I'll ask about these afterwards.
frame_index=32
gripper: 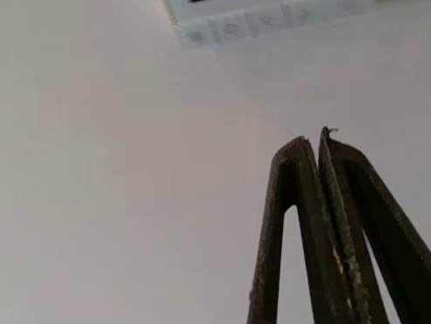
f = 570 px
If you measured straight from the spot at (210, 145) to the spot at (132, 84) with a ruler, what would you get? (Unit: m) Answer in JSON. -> {"estimate_m": 0.063}
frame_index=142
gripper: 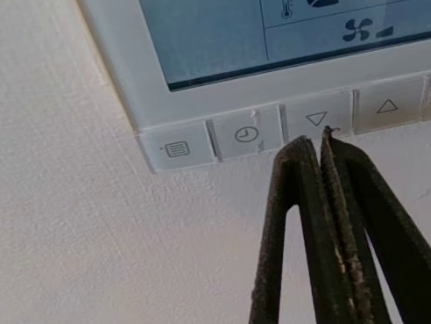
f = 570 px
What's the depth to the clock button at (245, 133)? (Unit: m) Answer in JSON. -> {"estimate_m": 0.119}
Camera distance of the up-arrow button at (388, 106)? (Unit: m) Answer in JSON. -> {"estimate_m": 0.118}
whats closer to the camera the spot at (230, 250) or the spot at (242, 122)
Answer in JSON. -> {"estimate": "spot at (242, 122)"}
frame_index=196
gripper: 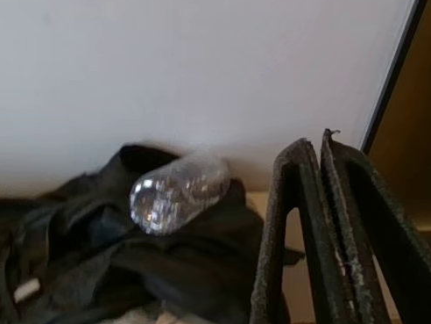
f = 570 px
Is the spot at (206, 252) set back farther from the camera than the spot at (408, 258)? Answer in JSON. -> {"estimate": true}
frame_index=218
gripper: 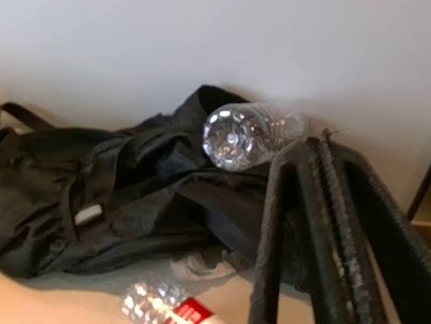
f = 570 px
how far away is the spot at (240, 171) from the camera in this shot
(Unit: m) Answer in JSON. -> {"estimate_m": 0.610}
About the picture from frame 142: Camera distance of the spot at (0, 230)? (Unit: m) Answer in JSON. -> {"estimate_m": 0.185}
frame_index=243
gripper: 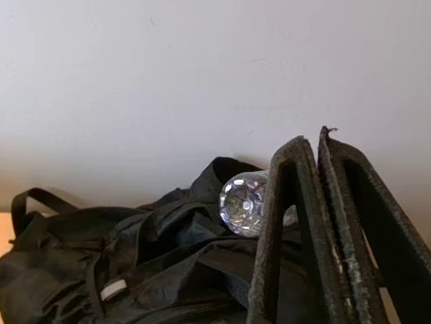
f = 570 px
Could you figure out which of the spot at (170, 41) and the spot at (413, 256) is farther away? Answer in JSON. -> {"estimate": "spot at (170, 41)"}
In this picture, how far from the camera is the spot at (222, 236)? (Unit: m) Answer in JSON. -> {"estimate_m": 0.654}
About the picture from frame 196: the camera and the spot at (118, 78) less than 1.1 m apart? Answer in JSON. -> {"estimate": true}
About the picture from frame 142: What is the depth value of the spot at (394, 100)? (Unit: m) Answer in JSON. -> {"estimate_m": 0.117}
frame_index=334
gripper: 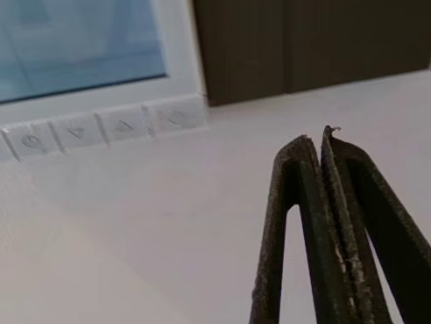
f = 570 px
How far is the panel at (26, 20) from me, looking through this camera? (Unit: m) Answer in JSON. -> {"estimate_m": 0.168}
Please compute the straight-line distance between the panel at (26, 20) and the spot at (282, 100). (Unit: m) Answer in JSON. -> {"estimate_m": 0.105}
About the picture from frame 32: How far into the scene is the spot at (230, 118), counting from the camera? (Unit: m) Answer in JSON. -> {"estimate_m": 0.323}
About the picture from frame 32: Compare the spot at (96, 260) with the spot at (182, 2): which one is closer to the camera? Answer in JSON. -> {"estimate": "spot at (182, 2)"}
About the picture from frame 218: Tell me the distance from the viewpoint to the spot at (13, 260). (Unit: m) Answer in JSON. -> {"estimate_m": 0.660}
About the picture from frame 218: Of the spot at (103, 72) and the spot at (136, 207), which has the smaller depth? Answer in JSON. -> {"estimate": "spot at (136, 207)"}
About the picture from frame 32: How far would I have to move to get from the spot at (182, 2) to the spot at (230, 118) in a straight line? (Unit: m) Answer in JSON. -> {"estimate_m": 0.081}
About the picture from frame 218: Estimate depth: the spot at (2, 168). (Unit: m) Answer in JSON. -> {"estimate_m": 0.699}
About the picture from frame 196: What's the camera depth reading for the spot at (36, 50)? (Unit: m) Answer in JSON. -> {"estimate_m": 0.645}
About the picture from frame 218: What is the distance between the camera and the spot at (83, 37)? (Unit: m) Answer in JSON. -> {"estimate_m": 0.710}
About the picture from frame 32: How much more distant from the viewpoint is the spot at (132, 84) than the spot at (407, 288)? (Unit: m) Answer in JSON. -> {"estimate_m": 0.210}
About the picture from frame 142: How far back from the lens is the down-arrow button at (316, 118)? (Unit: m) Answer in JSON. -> {"estimate_m": 0.118}
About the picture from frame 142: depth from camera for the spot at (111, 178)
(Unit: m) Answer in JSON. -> {"estimate_m": 0.171}
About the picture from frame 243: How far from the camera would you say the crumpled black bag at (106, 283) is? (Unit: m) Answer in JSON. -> {"estimate_m": 0.672}
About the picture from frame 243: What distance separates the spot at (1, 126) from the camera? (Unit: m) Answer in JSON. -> {"estimate_m": 0.777}
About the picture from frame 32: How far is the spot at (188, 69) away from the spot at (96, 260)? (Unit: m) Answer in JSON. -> {"estimate_m": 0.198}
